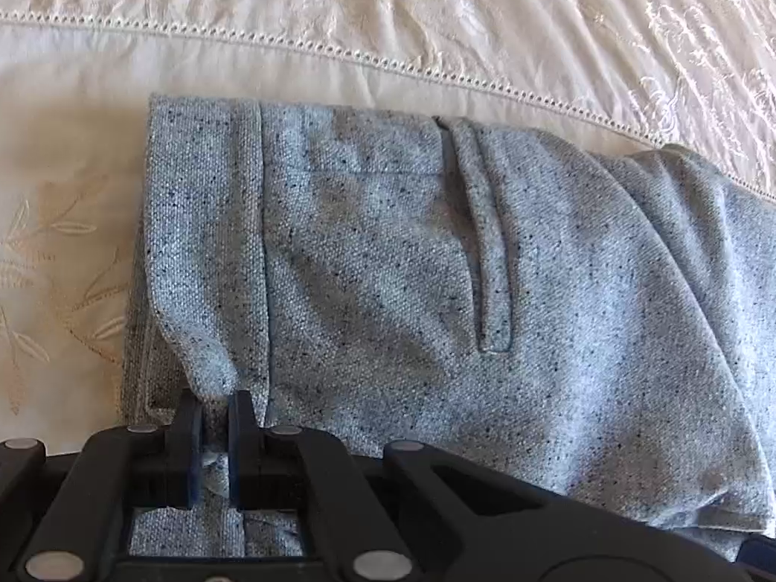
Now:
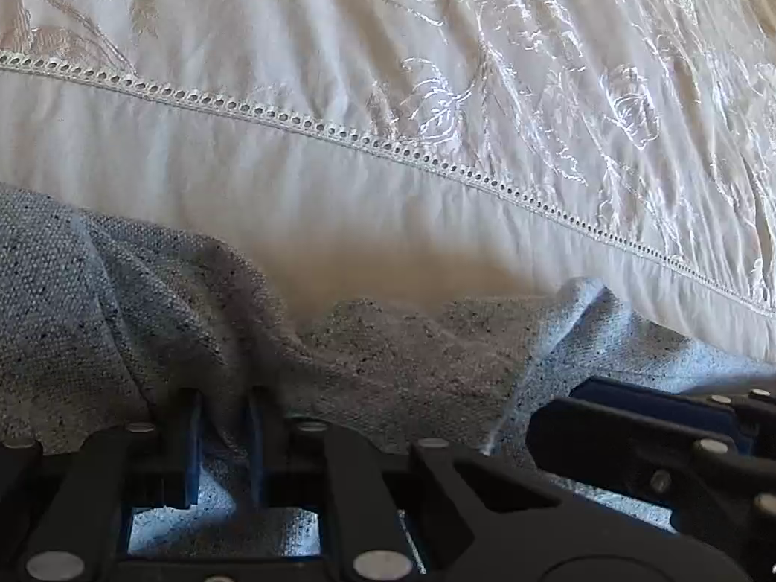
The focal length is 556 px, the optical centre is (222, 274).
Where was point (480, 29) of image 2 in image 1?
[670, 52]
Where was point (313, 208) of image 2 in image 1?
hidden
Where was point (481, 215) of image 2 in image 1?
hidden
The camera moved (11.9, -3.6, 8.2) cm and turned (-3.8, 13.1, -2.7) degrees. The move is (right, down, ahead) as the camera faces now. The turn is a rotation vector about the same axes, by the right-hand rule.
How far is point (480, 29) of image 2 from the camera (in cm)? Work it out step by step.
Same point in image 1: (670, 52)
Lens distortion: too large to triangulate
Estimated depth ≈ 23.1 cm
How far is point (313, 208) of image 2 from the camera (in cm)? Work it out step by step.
Same point in image 1: hidden, so can't triangulate
Estimated depth ≈ 18.2 cm
